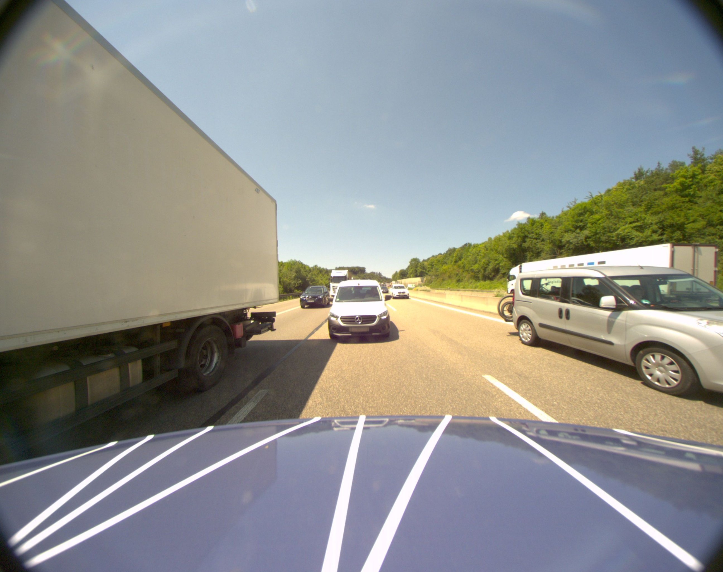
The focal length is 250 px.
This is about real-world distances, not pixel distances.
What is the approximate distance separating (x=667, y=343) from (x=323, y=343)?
6770mm

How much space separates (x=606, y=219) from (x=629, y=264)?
2760 centimetres

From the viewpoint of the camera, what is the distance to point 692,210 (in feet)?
93.3

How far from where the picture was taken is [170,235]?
3198mm

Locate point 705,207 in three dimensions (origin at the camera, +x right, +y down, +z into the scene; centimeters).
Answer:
(3707, -878, 2748)

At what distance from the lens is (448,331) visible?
29.2 feet

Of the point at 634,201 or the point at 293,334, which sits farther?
the point at 634,201

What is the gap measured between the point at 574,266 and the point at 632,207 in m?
25.2

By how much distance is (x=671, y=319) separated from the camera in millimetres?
3835

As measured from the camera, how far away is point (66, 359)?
6.75 ft

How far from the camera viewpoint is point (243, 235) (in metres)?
5.08

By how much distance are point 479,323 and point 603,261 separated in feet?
50.5

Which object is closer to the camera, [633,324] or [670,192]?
[633,324]

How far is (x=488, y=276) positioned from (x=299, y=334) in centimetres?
7110

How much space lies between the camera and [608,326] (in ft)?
13.3

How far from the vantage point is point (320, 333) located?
9.23 metres

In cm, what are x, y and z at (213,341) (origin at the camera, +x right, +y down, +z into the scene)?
(-242, 85, 412)

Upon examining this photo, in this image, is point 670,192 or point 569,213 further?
point 569,213

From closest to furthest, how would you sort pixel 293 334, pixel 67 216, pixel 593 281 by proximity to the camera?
pixel 67 216 → pixel 593 281 → pixel 293 334

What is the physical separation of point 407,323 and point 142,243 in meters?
9.64

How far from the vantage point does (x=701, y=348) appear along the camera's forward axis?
3202mm

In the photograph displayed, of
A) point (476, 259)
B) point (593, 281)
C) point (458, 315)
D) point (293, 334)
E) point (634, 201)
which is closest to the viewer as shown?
point (593, 281)

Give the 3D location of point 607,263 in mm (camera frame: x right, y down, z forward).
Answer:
(17669, -1801, 18372)
